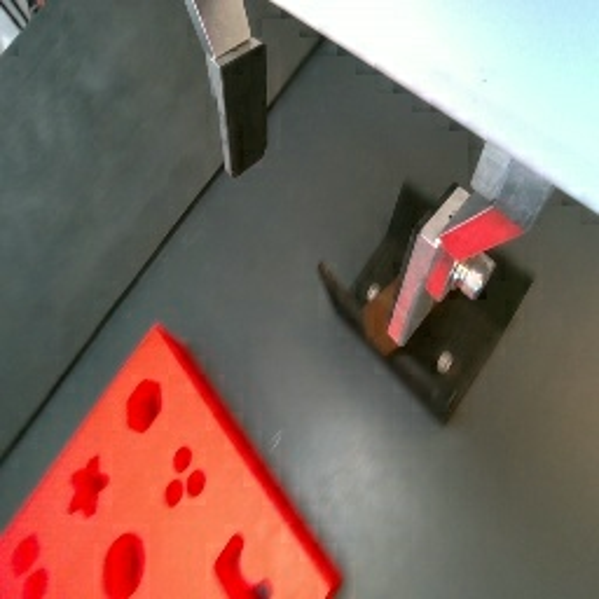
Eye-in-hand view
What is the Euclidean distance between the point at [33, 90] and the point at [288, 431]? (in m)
0.370 metres
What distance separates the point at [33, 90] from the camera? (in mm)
378 millimetres
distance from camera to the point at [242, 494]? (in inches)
10.8 inches
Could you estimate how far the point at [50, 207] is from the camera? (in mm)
396 millimetres
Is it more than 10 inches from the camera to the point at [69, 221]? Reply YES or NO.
YES
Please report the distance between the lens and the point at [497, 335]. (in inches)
11.5 inches
